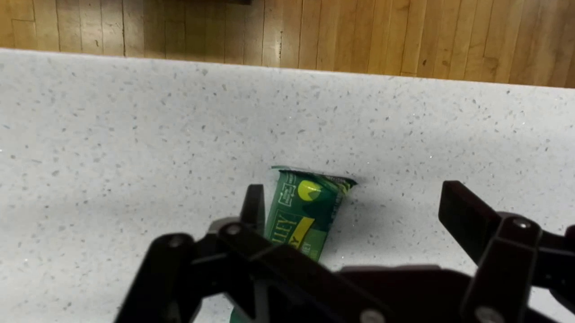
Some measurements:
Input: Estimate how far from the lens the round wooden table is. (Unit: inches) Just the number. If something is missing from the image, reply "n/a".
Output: n/a
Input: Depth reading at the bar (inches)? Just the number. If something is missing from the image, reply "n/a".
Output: 8.3
